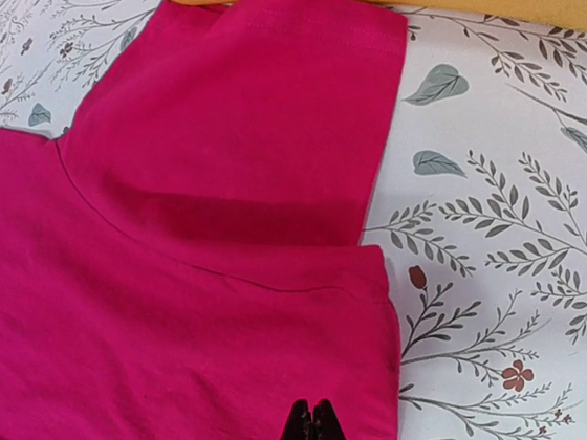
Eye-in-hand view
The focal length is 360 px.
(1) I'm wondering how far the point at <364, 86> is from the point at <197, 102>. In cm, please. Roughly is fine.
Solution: My estimate is 8 cm.
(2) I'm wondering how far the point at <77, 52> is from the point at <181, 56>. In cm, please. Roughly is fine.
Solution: My estimate is 11 cm.
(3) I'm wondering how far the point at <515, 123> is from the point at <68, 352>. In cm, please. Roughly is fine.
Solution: My estimate is 26 cm.
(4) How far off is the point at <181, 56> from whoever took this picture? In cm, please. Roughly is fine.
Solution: The depth is 17 cm.
